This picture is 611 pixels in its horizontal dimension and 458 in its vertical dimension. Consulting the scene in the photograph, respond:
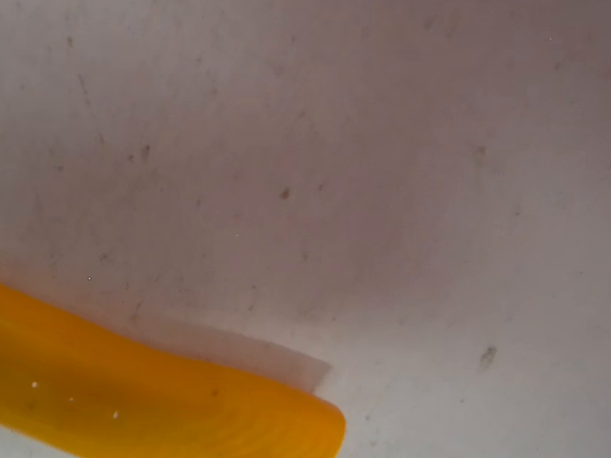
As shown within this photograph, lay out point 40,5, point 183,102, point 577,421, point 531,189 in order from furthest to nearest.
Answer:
point 577,421 → point 531,189 → point 183,102 → point 40,5

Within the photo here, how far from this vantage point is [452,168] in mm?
141

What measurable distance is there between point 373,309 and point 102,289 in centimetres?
7.5

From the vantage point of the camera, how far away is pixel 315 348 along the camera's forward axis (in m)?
0.142

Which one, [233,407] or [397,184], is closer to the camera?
[233,407]

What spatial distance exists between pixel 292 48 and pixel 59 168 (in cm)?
5.2

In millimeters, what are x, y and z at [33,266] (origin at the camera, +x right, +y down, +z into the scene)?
(-55, 7, 92)

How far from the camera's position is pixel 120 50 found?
3.44 inches

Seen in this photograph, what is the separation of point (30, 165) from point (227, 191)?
0.140 ft

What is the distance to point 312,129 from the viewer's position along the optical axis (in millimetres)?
116

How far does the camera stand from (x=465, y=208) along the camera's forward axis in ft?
0.490

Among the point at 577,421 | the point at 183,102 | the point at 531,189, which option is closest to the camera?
the point at 183,102

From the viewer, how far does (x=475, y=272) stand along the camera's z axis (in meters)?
0.161

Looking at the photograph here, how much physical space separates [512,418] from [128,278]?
5.84 inches

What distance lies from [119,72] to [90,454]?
0.078 meters

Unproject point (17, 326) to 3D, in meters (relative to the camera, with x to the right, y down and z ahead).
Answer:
(-0.055, 0.018, 0.086)

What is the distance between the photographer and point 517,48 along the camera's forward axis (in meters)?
0.137

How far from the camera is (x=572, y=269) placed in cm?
18.1

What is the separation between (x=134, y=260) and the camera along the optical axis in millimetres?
105

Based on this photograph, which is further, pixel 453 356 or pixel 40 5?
pixel 453 356

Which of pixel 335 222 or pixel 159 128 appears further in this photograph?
pixel 335 222

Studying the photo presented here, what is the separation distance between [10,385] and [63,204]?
0.118 feet

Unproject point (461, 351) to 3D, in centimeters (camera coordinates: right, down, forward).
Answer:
(4.3, 3.4, 17.2)
